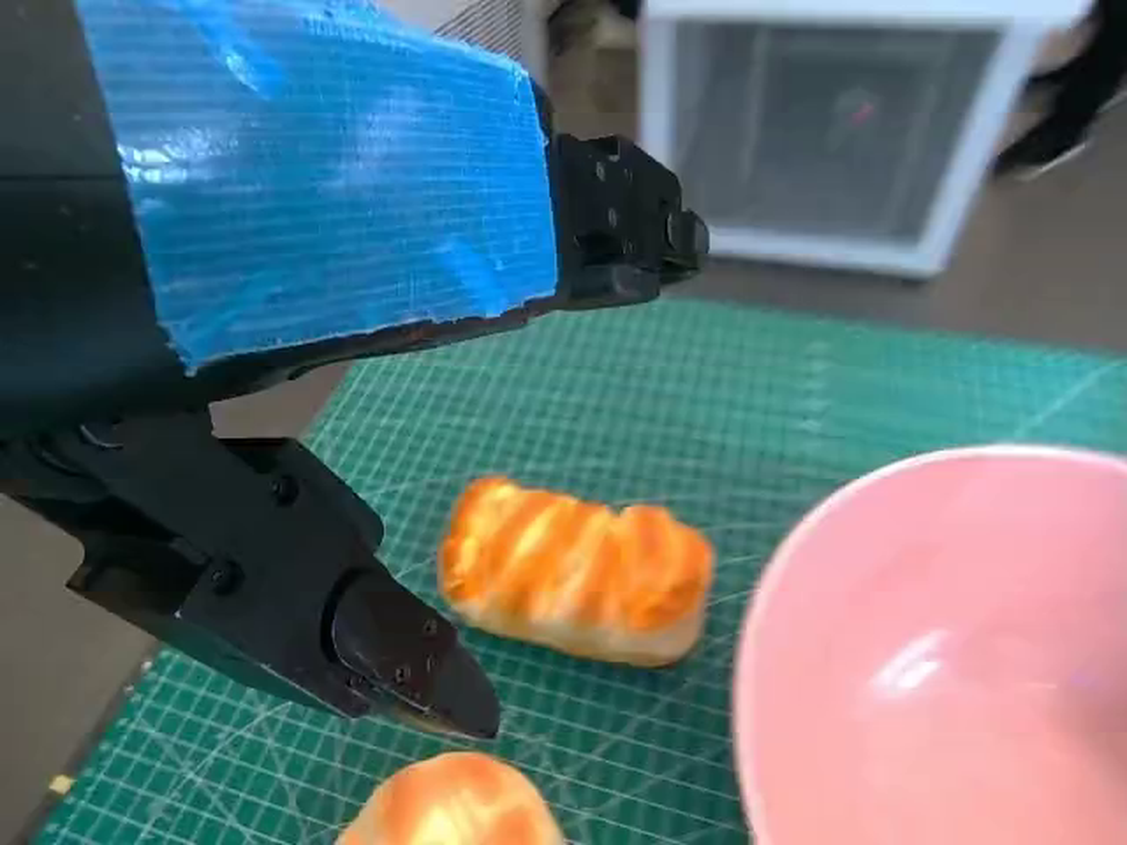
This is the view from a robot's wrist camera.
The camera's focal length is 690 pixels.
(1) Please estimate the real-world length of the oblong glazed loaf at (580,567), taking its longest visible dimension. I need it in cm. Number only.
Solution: 10.7
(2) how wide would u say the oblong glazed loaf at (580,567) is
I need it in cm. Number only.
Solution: 5.9
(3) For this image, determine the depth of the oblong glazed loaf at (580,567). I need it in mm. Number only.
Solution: 264
